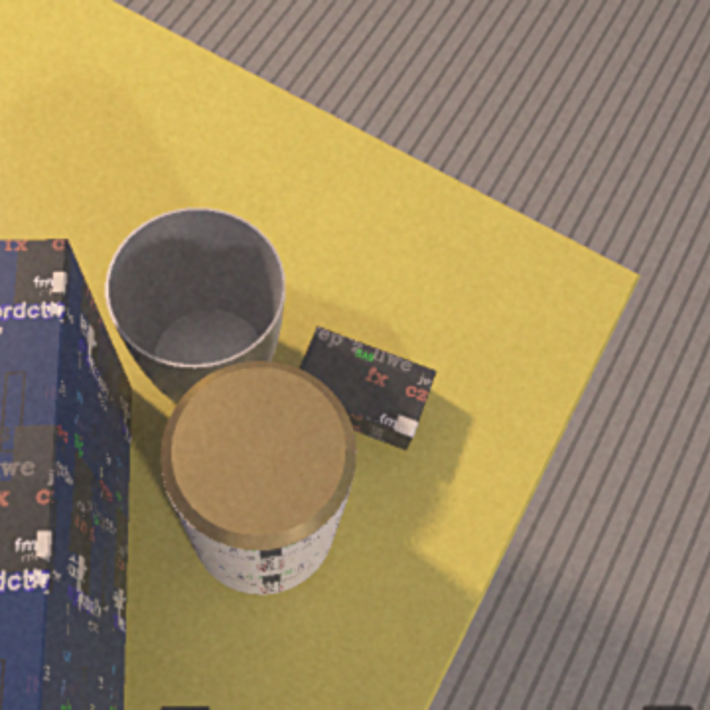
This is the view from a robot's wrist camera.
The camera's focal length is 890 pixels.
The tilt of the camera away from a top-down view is 23 degrees.
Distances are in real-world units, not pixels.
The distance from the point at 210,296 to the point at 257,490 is 16.2cm.
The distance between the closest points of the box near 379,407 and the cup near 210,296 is 1.3cm.
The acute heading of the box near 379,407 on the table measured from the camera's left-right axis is 20 degrees.
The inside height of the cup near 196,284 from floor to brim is 8.0cm.
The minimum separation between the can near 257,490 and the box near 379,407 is 2.3cm.
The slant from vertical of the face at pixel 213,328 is 90 degrees.
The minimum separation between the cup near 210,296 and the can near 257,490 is 1.4cm.
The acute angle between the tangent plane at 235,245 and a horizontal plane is 87 degrees.
